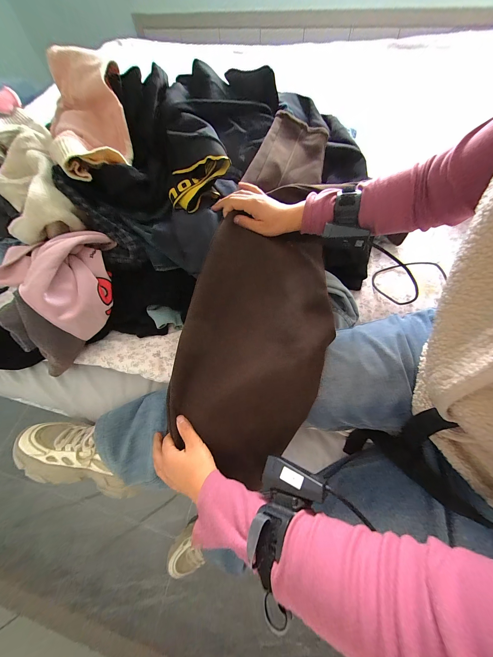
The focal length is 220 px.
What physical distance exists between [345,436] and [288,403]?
19.9cm

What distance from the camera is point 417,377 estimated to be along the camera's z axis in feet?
1.097

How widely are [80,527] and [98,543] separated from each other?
0.280ft

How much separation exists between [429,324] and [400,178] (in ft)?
0.789

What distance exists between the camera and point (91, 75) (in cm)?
40.1

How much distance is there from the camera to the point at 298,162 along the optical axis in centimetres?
54.0

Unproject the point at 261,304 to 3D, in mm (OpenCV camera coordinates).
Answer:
(25, -40, 364)

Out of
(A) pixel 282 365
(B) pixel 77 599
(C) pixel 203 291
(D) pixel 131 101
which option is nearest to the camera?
(A) pixel 282 365

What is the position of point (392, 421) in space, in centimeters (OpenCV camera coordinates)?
(23.3, 14.8, 35.2)

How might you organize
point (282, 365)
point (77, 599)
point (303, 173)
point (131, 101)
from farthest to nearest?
point (77, 599)
point (303, 173)
point (131, 101)
point (282, 365)

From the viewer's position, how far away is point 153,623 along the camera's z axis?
0.662 m

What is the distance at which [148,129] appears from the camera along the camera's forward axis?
425 millimetres

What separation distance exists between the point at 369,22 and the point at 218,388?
2481mm

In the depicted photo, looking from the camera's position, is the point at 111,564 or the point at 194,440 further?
the point at 111,564

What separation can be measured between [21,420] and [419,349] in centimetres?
131.1

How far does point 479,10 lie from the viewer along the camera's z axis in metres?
1.428

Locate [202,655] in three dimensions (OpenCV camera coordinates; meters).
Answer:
(-0.125, 0.921, 0.623)

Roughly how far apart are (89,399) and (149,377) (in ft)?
0.497

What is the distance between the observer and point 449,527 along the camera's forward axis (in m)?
0.289

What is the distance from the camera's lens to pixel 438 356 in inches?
9.71

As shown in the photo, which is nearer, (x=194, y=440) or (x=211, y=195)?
(x=194, y=440)

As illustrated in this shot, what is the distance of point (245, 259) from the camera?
0.392 metres

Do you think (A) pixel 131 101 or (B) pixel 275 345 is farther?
(A) pixel 131 101
